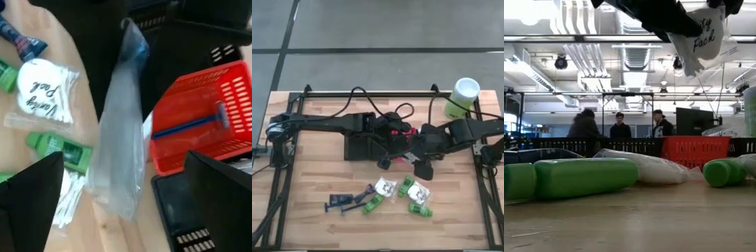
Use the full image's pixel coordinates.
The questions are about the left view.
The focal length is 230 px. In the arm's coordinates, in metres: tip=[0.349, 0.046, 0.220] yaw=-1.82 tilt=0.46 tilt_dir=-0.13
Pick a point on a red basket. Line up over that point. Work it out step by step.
Red basket: at (241, 133)
Spot straight below the gripper: (129, 164)
Offset right in the image: about 0.169 m
Offset up in the image: about 0.030 m
Image right, in the arm's axes = (cos(yaw), sin(yaw)) = (cos(-1.82), sin(-1.82)) = (-0.247, -0.969)
Image up, in the arm's axes = (-sin(yaw), cos(yaw)) = (0.969, -0.247)
Move = offset right * image right + offset up * image up = 0.169 * (-0.247, -0.969) + 0.030 * (0.969, -0.247) = (-0.013, -0.171) m
New position = tip + move = (0.349, 0.046) + (-0.013, -0.171) = (0.336, -0.125) m
Distance to move = sqrt((-0.013)^2 + (-0.171)^2) = 0.171 m
Lined up already (within 0.02 m)? 0.171 >= 0.02, so no
